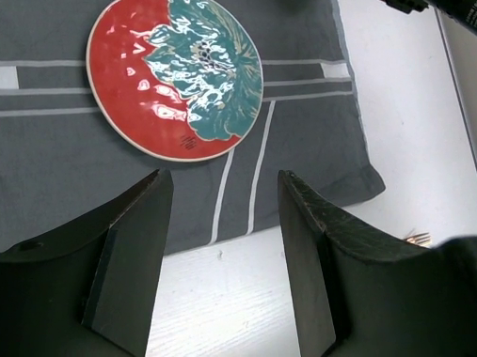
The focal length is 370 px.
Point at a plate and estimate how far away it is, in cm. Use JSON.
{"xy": [174, 65], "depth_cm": 44.2}
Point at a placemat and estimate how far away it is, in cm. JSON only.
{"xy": [28, 155], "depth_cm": 35.5}
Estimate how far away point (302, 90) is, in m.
0.529
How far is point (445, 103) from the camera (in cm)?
69.7
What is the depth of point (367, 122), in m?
0.587
